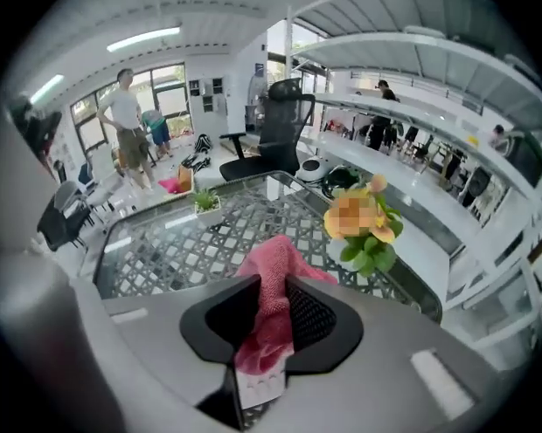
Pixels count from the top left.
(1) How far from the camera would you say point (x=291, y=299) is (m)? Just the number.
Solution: 0.087
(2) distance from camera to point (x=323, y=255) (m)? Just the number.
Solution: 0.242
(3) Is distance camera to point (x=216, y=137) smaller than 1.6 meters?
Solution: Nope
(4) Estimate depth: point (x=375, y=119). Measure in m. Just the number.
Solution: 1.543
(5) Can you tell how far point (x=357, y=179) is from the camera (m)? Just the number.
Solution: 1.034
